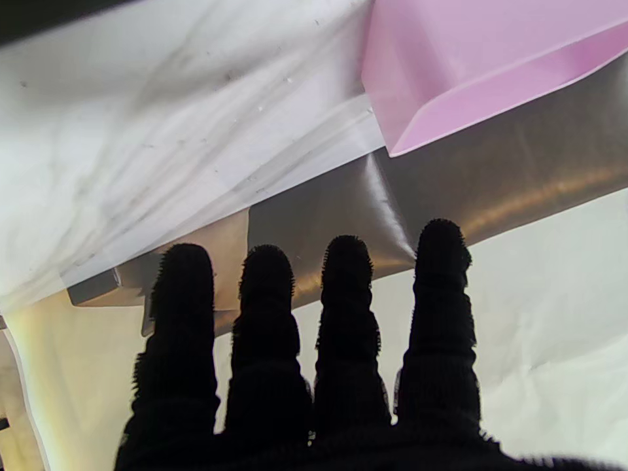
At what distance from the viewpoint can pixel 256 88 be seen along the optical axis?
211 millimetres

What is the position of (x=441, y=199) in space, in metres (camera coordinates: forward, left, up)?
(0.501, -0.183, 0.051)

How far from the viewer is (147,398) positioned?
3.44 inches

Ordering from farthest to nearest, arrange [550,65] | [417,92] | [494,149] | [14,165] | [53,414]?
[53,414] > [494,149] > [550,65] > [14,165] > [417,92]

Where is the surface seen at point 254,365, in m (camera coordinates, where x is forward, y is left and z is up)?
(0.092, 0.015, -0.033)

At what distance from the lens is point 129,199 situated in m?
0.309

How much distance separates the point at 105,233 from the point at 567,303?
57.6 cm

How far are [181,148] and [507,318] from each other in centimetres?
45.6

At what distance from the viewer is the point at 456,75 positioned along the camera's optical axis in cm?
15.4

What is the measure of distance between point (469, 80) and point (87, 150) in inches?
7.97

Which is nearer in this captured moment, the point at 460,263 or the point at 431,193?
the point at 460,263

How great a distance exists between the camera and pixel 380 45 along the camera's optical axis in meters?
0.189

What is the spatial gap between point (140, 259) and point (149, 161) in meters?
0.384

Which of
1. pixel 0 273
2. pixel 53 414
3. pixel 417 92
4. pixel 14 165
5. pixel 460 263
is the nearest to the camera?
pixel 460 263

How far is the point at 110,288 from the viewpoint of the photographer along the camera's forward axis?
23.54 inches

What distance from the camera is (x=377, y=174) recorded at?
1.708 feet

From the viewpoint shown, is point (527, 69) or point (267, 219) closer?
point (527, 69)

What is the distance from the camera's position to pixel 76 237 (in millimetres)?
356

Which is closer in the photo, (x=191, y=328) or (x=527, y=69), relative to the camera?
(x=191, y=328)

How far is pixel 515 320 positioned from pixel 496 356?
0.055m

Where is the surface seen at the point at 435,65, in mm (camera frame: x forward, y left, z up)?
(158, -55, 77)

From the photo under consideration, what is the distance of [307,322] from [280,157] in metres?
0.266

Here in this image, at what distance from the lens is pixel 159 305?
0.098 meters
